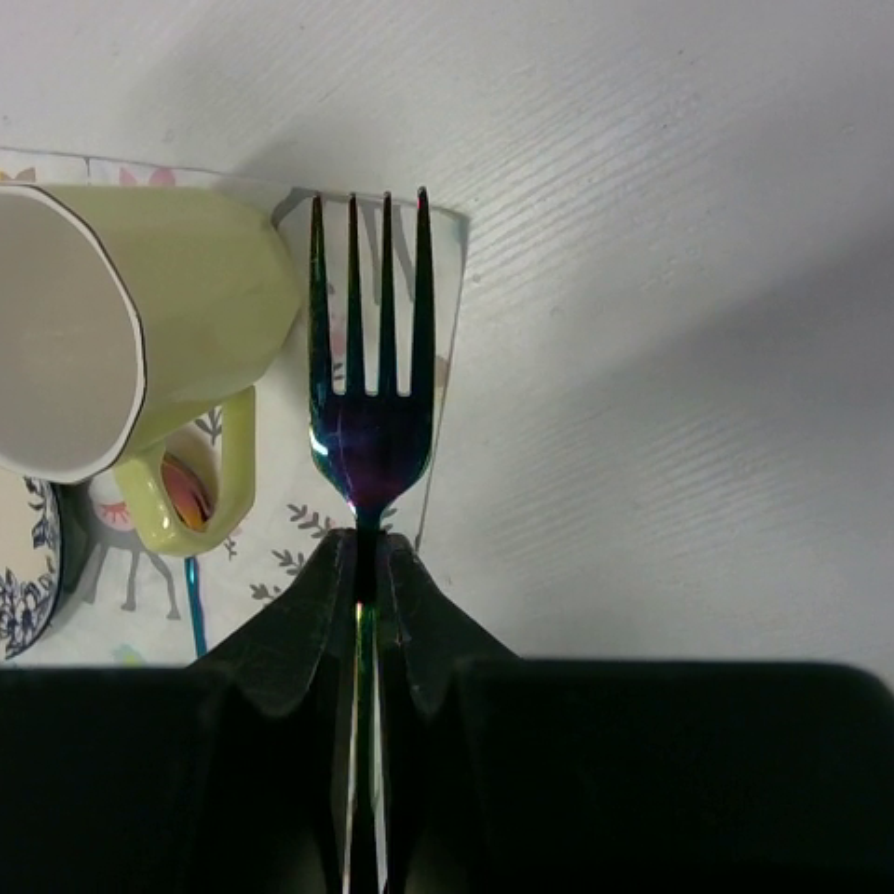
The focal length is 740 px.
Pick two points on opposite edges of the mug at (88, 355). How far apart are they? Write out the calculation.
Actual size ≈ 8.4 cm
Opposite edges: (58, 481), (129, 189)
Size in the image = √((129 - 58)² + (481 - 189)²) = 301 px
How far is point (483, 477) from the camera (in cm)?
27.5
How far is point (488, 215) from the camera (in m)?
0.245
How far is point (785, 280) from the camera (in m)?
0.218
